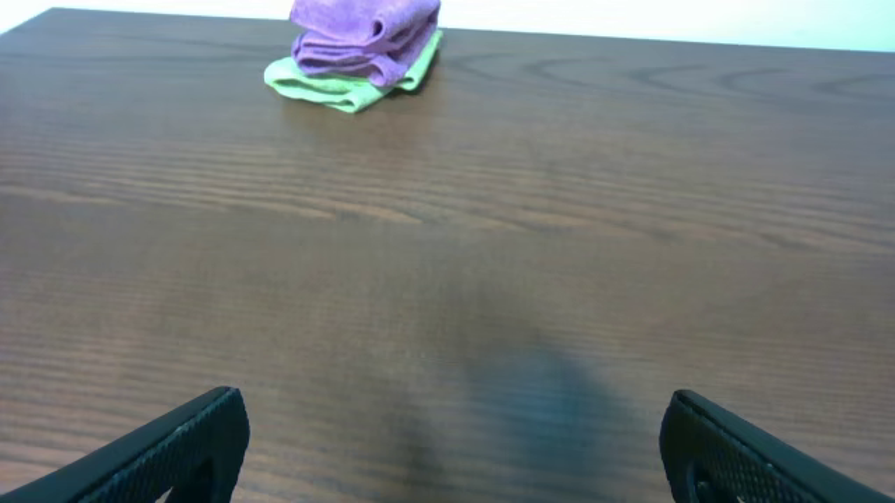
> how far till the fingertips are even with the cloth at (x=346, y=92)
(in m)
0.372 metres
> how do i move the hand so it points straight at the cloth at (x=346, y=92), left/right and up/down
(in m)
left 0.098 metres and up 0.020 metres
